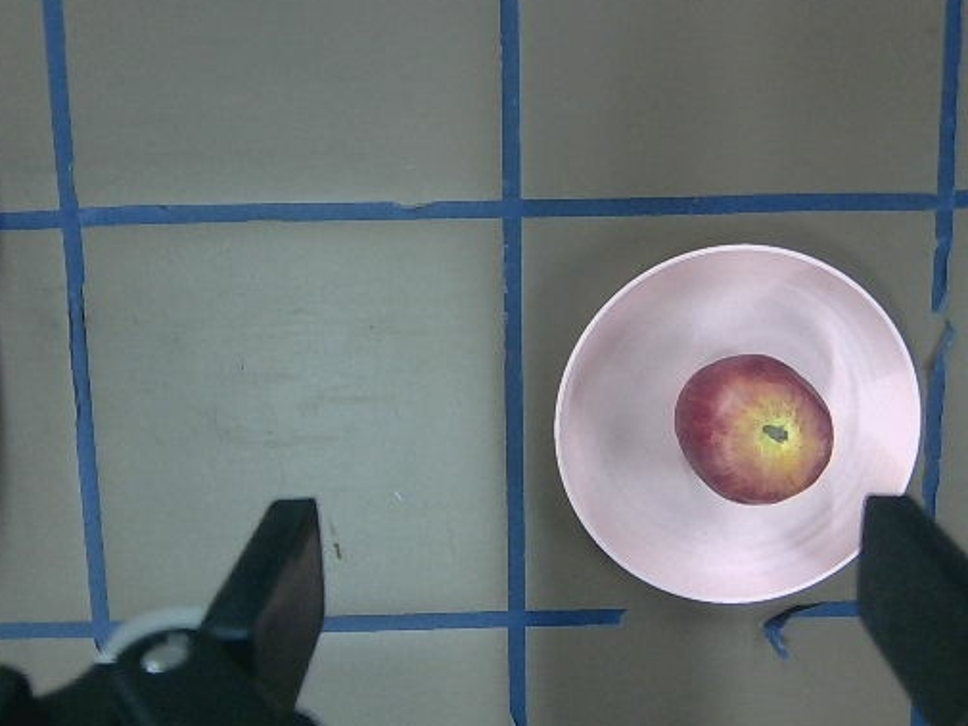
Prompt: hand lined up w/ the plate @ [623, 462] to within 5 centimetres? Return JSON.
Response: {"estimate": false}

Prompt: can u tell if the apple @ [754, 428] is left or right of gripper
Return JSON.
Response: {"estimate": "right"}

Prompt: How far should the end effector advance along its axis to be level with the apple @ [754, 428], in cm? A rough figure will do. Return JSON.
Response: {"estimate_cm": 27}

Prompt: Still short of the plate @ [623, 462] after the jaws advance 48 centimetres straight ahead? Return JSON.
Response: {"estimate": false}

